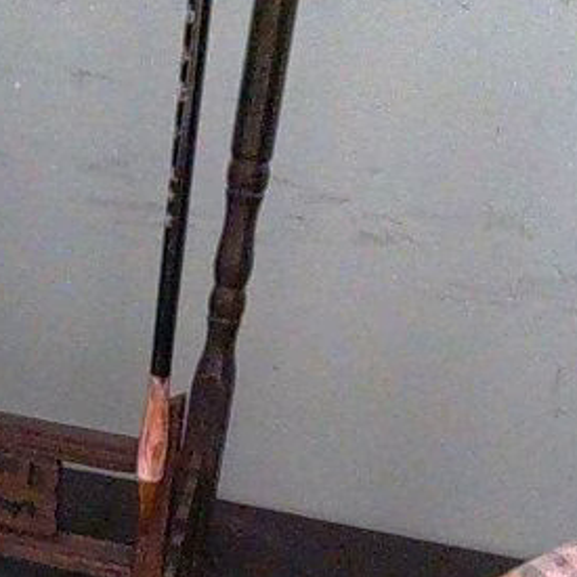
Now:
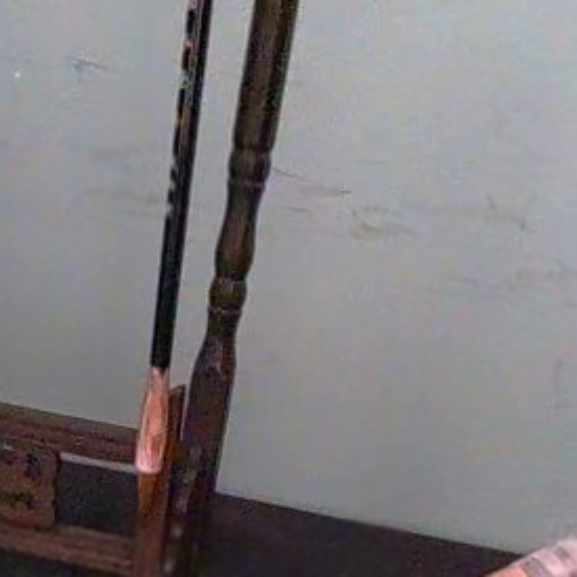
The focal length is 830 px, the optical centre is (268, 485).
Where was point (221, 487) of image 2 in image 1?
[222, 495]
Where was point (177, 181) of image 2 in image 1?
[176, 191]
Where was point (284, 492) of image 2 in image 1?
[285, 498]
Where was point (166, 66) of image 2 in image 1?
[165, 77]
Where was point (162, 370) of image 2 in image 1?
[162, 379]
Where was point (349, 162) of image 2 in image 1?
[347, 170]
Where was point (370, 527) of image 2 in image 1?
[371, 533]
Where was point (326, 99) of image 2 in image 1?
[324, 108]
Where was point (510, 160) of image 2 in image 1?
[508, 167]
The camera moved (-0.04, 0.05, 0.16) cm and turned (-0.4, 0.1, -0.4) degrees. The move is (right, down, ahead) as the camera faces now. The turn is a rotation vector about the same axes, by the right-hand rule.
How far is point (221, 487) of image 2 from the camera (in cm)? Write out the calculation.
In image 1: (222, 495)
Lens distortion: small
Corrected for the turn = (222, 495) rotated by (0.4, -0.1, 0.4) degrees = (221, 489)
Shift in y = 489 - 487 = 2 px, too small to triangulate
Depth by eye ~ 49.9 cm
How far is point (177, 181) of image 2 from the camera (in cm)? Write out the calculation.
In image 1: (176, 191)
Lens distortion: small
Corrected for the turn = (176, 191) rotated by (0.4, -0.1, 0.4) degrees = (176, 184)
Shift in y = 184 - 181 = 3 px, too small to triangulate
Depth by eye ~ 24.6 cm
